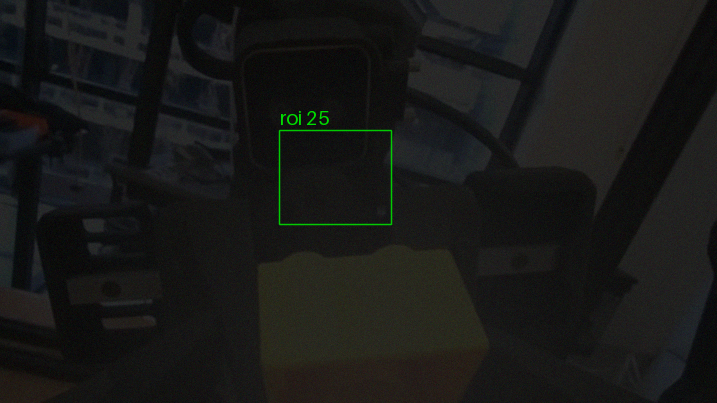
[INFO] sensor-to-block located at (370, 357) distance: 3 in
